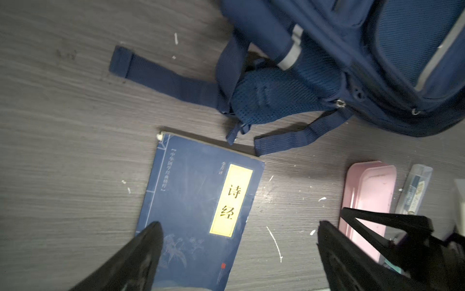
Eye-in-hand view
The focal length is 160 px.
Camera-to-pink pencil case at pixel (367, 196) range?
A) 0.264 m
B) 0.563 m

A) 0.264 m

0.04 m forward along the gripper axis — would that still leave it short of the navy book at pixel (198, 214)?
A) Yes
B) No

A) Yes

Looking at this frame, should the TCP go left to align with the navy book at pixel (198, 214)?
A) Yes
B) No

A) Yes

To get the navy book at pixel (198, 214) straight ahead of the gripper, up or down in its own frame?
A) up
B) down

B) down

